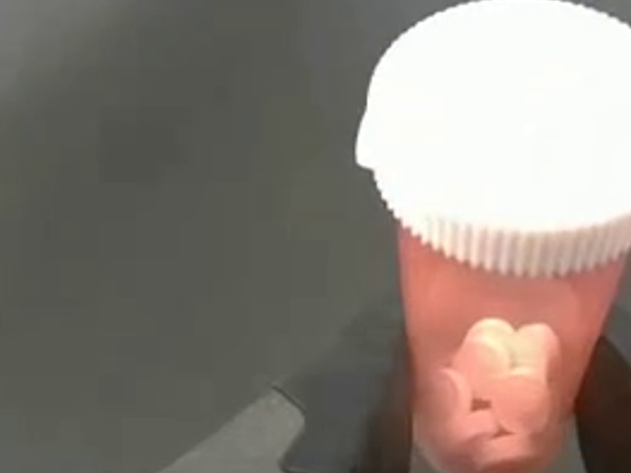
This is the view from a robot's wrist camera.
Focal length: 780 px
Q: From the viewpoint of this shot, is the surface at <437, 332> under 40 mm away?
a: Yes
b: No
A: b
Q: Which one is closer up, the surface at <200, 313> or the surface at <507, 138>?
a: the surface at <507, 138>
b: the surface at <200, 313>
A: a
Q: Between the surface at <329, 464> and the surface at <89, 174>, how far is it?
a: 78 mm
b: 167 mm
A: b
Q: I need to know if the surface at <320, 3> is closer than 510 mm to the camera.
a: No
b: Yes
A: b
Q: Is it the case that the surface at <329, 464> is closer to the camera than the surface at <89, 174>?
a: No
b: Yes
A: b
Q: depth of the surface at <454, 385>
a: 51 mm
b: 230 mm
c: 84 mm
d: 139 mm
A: c
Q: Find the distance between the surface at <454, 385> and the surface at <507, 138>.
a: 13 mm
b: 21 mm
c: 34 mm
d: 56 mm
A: c
